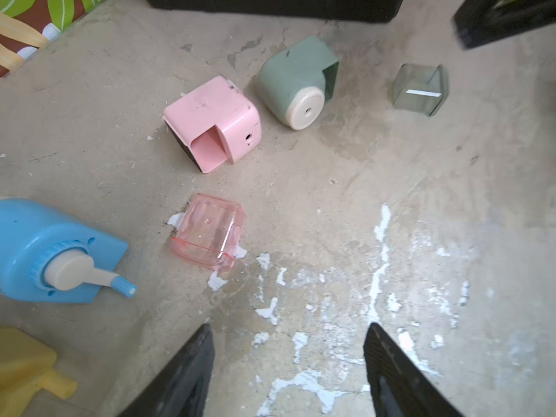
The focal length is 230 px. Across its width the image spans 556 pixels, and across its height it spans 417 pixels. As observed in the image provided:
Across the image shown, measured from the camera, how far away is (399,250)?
9.11 inches

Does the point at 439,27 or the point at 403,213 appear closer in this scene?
the point at 403,213

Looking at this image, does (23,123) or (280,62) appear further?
(23,123)

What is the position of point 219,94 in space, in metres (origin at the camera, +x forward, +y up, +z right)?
(0.239, 0.108, -0.059)

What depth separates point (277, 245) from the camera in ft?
0.783

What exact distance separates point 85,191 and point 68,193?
0.056 ft

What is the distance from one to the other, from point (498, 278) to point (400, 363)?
0.234m

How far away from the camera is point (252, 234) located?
24.3cm

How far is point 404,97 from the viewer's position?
0.916 ft

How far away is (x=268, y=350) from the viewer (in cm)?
20.7

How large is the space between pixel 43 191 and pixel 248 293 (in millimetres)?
250

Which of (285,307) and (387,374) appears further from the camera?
(285,307)

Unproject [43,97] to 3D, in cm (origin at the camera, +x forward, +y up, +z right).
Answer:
(31.9, 13.5, -30.2)

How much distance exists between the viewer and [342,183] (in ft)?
0.853

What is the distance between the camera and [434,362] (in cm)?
19.8

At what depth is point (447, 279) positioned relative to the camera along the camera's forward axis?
0.220m

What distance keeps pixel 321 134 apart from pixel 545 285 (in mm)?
269

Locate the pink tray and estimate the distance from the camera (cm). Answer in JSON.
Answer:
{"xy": [208, 231], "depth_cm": 24.6}
